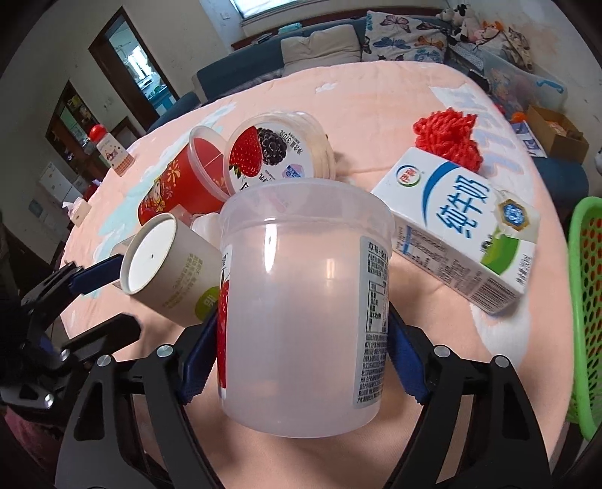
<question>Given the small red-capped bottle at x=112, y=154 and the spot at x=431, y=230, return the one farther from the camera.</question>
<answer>The small red-capped bottle at x=112, y=154.</answer>
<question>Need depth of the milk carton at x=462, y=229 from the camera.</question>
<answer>0.101 m.</answer>
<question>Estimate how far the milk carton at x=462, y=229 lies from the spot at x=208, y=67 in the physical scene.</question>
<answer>2.311 m.</answer>
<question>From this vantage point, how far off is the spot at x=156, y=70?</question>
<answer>1.575 m.</answer>
